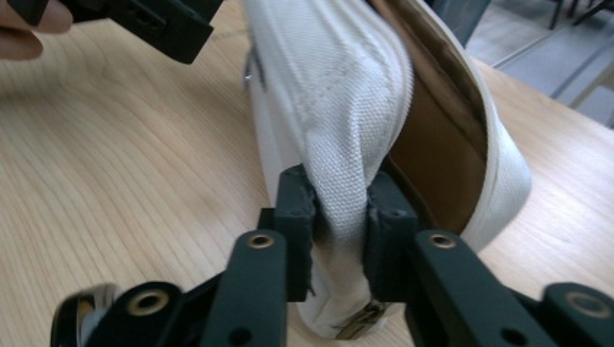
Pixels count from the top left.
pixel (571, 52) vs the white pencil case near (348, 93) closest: the white pencil case near (348, 93)
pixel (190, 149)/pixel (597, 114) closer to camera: pixel (190, 149)
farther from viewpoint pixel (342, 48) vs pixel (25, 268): pixel (25, 268)
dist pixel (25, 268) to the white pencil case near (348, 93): 16.7 centimetres
